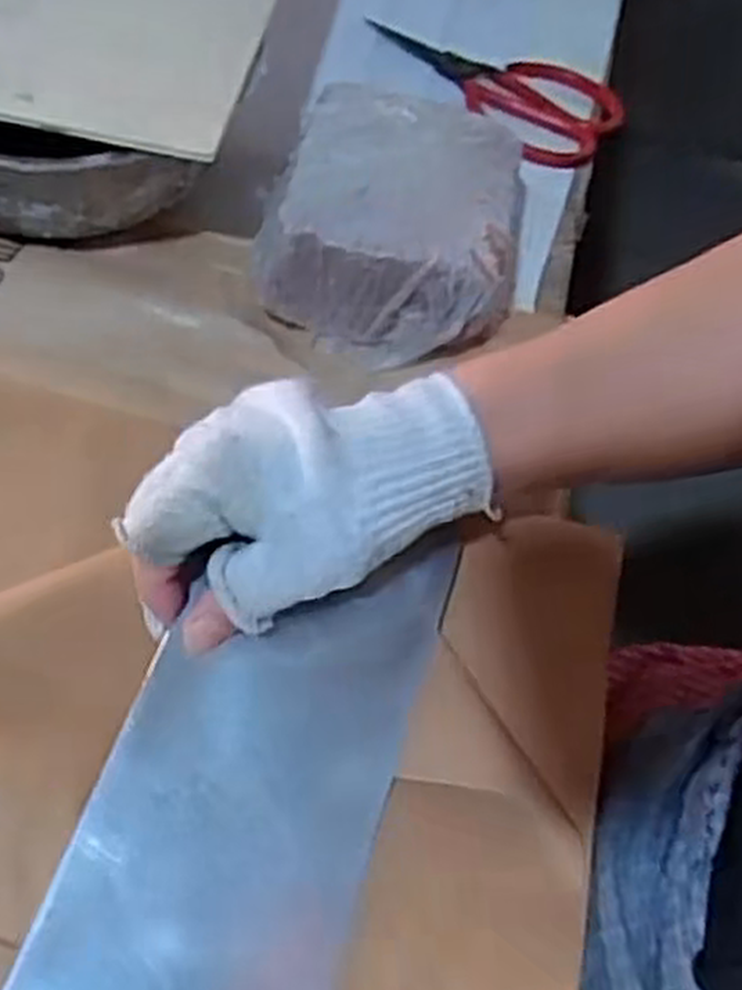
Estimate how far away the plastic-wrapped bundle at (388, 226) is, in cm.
52.5
